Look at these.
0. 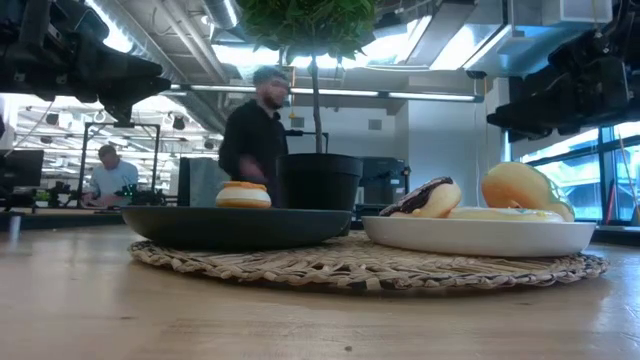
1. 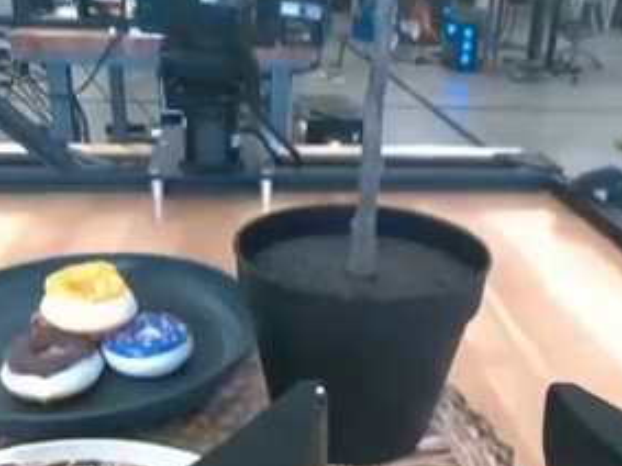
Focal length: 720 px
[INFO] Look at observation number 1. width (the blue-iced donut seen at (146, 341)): 2 inches
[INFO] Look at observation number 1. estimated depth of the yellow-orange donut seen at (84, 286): 15 inches
